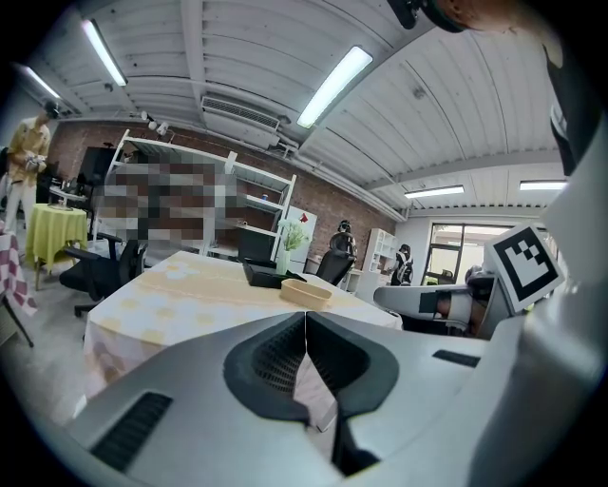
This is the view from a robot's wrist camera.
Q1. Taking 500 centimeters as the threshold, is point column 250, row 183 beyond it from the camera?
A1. No

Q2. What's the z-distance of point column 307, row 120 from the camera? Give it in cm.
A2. 148.8 centimeters

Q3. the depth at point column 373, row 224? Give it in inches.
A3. 151.2 inches

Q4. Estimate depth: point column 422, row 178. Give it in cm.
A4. 206.0 centimeters

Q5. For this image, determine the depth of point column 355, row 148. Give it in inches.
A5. 88.1 inches

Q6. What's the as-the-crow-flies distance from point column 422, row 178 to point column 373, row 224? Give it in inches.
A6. 74.8 inches

